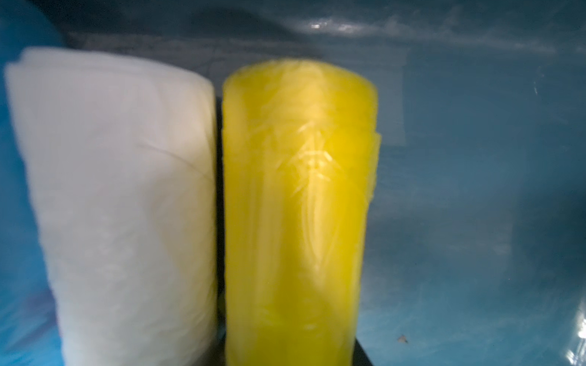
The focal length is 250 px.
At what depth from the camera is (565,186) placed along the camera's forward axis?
12.2 centimetres

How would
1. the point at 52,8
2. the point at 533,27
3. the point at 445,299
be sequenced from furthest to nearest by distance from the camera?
1. the point at 445,299
2. the point at 533,27
3. the point at 52,8

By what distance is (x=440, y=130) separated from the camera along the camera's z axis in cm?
10.3

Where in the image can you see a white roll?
(115, 221)

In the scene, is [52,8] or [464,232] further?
[464,232]

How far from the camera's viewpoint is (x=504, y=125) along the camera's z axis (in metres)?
0.108

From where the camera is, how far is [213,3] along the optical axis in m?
0.080

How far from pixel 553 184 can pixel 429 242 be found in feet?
0.212

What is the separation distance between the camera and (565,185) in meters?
0.121

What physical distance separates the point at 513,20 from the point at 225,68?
10.6 centimetres

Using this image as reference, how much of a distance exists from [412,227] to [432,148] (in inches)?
1.29

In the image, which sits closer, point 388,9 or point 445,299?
point 388,9

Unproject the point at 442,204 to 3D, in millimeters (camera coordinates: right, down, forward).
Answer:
(65, 9, 111)

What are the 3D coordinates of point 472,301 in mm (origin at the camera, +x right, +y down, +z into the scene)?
(92, 57, 128)

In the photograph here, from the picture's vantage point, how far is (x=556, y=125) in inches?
4.46

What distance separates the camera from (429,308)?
0.124m

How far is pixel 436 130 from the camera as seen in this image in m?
0.103

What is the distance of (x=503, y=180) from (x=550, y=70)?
0.146 ft
